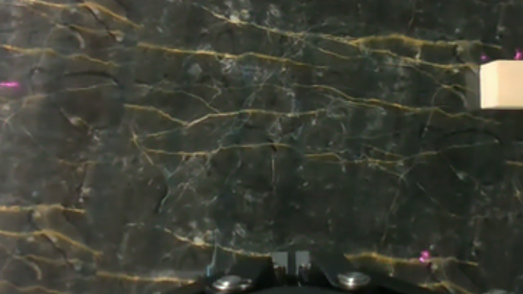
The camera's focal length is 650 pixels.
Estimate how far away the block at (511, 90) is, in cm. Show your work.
Real span ≈ 3.1 cm
Edges: (511, 61), (511, 108)
Span in the image = 108 − 61 = 47 px
Distance from the camera = focal length × real span / span in the image = 650 × 3.1 / 47 = 42.9 cm
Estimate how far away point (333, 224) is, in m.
0.429
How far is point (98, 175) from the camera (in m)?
0.418
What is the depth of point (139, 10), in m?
0.430
